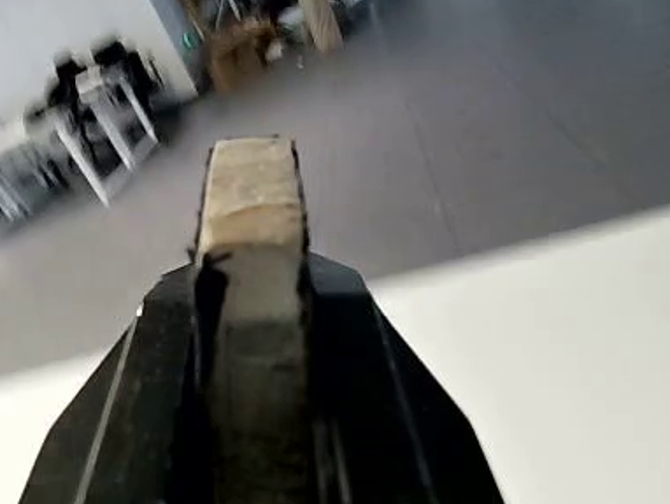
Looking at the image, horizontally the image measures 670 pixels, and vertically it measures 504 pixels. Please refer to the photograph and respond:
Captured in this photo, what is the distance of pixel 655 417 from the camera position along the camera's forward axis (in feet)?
1.10

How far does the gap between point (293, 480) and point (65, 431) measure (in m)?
0.03

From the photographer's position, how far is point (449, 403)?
6.6 cm

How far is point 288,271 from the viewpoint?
2.85 inches

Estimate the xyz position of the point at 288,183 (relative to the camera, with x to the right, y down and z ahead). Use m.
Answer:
(-0.008, -0.011, 0.086)

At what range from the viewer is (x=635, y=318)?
0.39m

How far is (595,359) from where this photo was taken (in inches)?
14.80

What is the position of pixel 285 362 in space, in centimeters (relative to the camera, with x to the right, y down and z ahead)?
(-0.7, 1.4, 6.9)

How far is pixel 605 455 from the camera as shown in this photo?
1.067 ft

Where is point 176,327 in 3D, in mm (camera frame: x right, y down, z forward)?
(-22, 10, 71)

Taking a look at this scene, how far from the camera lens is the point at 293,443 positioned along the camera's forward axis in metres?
0.07

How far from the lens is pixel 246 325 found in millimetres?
69

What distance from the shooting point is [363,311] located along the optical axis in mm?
76
